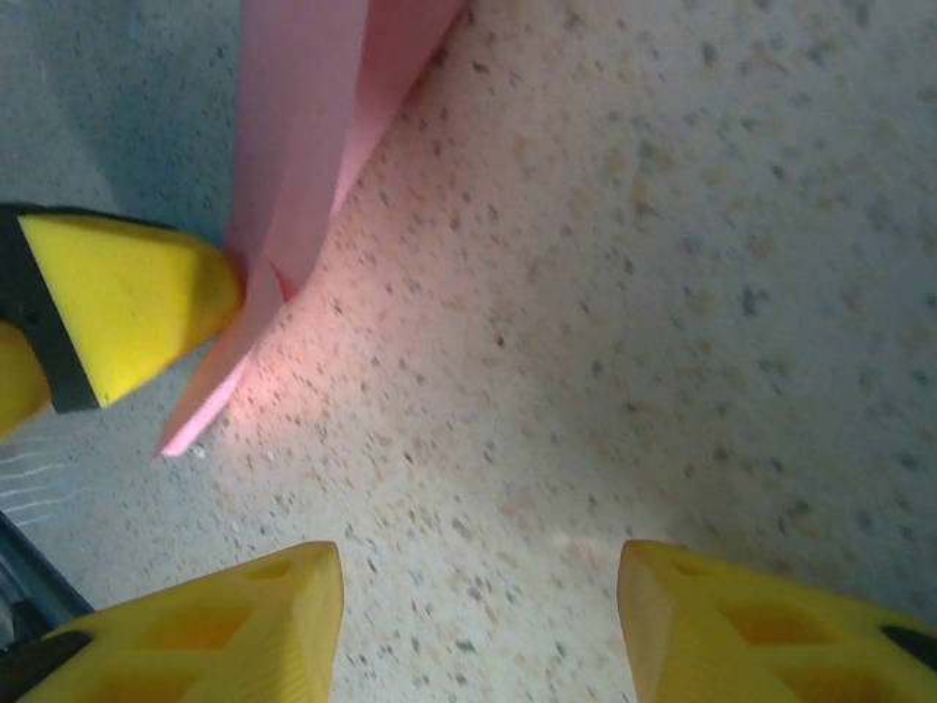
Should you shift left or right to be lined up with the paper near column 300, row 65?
Left
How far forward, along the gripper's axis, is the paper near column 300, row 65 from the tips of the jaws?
9.6 cm
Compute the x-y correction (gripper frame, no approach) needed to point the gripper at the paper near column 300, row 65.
Left by 4.5 cm / up by 7.5 cm
